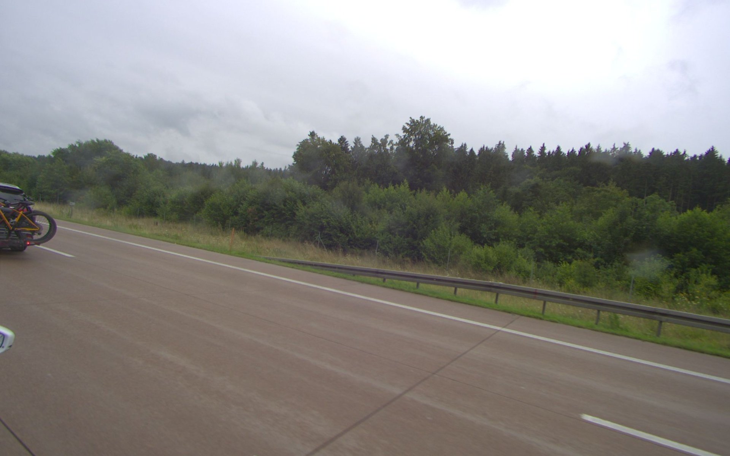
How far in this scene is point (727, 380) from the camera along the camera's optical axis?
6189 mm

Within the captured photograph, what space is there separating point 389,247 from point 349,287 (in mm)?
17334

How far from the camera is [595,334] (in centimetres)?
906

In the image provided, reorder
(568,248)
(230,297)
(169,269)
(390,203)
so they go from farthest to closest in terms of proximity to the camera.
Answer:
(390,203) > (568,248) > (169,269) > (230,297)

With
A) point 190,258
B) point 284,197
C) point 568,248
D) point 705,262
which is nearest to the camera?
point 190,258

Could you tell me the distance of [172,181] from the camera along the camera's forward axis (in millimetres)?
67899

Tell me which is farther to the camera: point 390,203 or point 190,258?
point 390,203

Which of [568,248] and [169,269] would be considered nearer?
[169,269]

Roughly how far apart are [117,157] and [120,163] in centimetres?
108

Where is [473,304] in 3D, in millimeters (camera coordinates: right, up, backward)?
(3183, -1903, -11230)

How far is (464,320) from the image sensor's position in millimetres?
8479

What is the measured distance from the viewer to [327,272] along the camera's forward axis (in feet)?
47.1

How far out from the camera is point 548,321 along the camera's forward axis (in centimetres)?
1005

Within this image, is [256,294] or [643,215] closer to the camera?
[256,294]

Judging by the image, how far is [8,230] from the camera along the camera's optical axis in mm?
7233

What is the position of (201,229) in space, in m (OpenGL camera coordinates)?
(-15.68, 0.83, -35.70)

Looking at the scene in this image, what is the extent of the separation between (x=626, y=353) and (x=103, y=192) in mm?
66267

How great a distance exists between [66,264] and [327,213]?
73.1 ft

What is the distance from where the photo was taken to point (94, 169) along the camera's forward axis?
214 feet

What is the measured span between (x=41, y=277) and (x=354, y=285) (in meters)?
7.67

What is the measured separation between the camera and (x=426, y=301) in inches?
413

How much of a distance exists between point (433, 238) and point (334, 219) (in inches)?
325

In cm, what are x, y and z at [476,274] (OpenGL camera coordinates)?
(737, -233, -2528)
